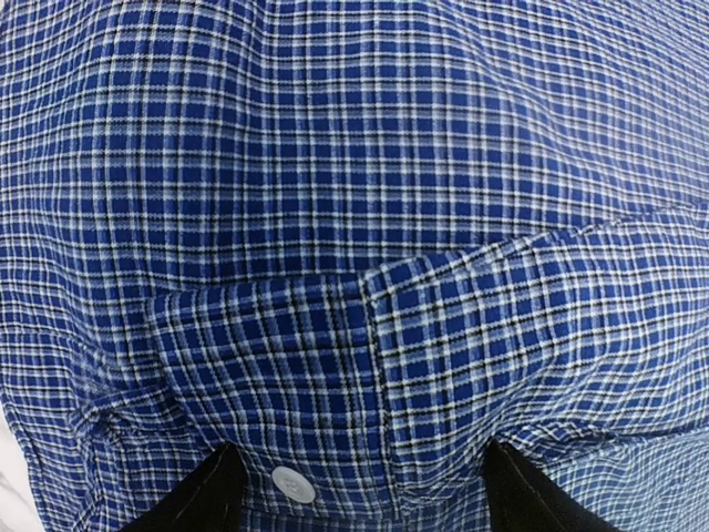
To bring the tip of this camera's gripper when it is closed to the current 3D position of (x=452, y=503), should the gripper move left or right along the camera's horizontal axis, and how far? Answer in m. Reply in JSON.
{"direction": "right", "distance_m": 0.026}

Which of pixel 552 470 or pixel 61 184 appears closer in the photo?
pixel 61 184

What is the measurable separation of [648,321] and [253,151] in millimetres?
125

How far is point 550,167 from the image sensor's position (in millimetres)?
94

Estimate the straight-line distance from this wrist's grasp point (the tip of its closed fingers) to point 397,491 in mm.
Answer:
11

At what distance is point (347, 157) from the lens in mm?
91

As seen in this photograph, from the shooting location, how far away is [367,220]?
0.302 feet

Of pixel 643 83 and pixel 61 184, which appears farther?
pixel 643 83

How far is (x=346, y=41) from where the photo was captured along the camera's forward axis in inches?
3.43

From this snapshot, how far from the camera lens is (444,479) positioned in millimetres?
89

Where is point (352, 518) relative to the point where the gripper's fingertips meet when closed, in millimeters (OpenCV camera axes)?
(-3, 16, -3)

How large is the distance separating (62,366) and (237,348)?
0.205 ft

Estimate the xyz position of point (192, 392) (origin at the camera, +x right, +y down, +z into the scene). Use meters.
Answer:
(-0.043, 0.030, 0.086)

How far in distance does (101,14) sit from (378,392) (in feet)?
0.378

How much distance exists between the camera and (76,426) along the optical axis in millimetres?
87

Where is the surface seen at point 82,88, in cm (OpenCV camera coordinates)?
(-6.8, -4.5, 6.5)

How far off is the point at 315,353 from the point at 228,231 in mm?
36

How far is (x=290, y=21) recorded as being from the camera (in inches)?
3.36

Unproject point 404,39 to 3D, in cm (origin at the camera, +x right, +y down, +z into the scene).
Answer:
(1.2, -6.3, 8.7)

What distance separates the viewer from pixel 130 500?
8.5 cm

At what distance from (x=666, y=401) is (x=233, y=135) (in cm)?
15.6

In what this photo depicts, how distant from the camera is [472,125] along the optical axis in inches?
3.58

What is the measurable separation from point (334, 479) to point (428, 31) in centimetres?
12.2
